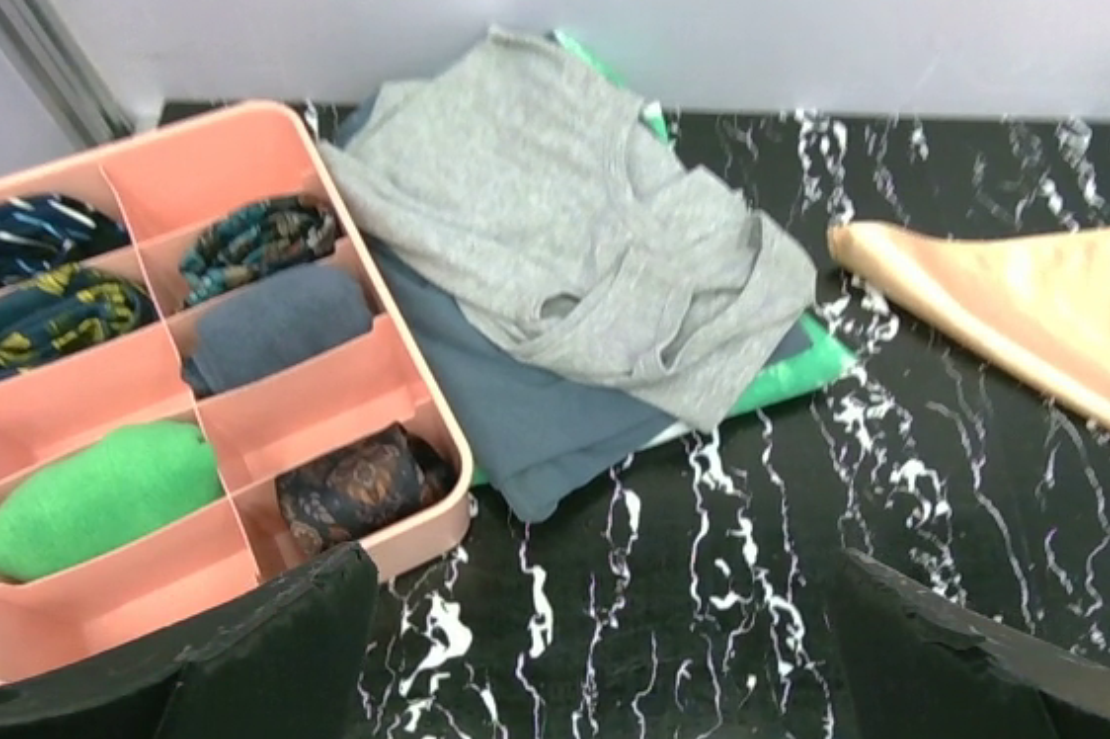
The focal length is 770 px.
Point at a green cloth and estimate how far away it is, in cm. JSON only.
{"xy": [149, 475], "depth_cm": 37.5}
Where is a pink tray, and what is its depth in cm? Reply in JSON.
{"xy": [174, 178], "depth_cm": 48.8}
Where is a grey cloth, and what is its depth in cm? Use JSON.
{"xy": [615, 267], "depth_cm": 47.3}
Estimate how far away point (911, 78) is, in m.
0.59
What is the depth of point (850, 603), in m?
0.14
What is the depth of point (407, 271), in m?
0.48
